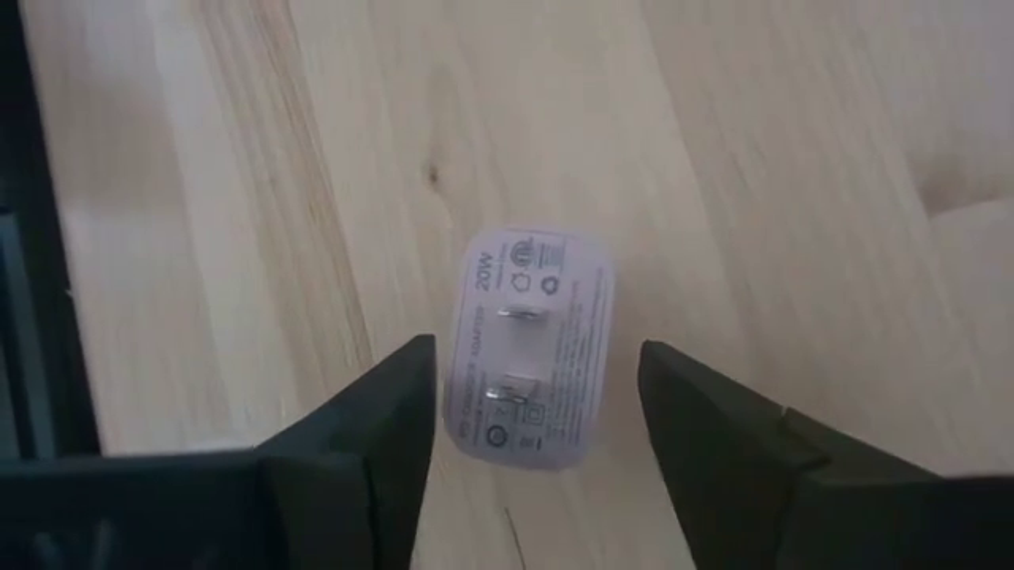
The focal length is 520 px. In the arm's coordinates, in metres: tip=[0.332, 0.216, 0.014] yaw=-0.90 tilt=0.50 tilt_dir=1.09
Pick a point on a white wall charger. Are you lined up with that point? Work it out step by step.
White wall charger: pixel (529, 372)
Spot straight below the gripper: (554, 371)
Error right in the picture ≈ -0.001 m
Error up in the picture ≈ 0.002 m
Picture right, in the arm's axes = (cos(yaw), sin(yaw)) = (cos(-0.90), sin(-0.90)) = (0.622, -0.783)
Picture up, in the arm's axes = (-sin(yaw), cos(yaw)) = (0.783, 0.622)
Move = error right × picture right + error up × picture up = -0.001 × (0.622, -0.783) + 0.002 × (0.783, 0.622) = (0.001, 0.002) m
Target = tip + move = (0.332, 0.216) + (0.001, 0.002) = (0.333, 0.218) m
Distance to move = √(0.001² + 0.002²) = 0.002 m
Lined up (within 0.02 m)? 0.002 < 0.02, so yes
